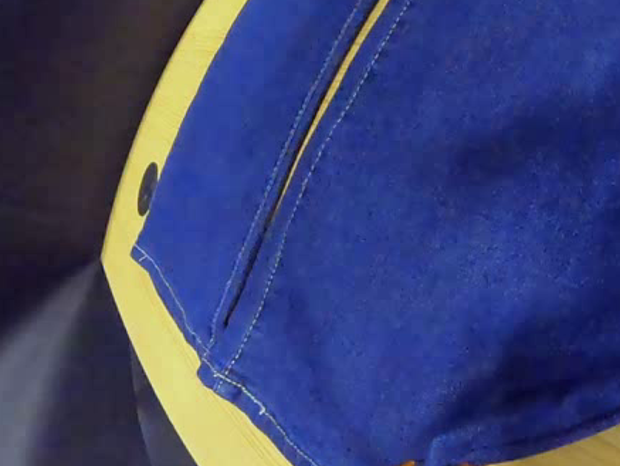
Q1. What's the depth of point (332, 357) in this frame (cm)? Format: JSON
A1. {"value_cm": 18.2}

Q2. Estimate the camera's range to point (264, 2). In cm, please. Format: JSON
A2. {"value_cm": 28.3}

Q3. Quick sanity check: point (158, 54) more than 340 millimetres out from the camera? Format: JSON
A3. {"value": true}

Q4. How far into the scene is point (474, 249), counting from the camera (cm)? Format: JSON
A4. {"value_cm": 13.7}

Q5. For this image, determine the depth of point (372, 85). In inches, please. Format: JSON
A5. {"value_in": 7.5}

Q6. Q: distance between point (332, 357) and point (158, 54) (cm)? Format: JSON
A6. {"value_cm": 45.3}

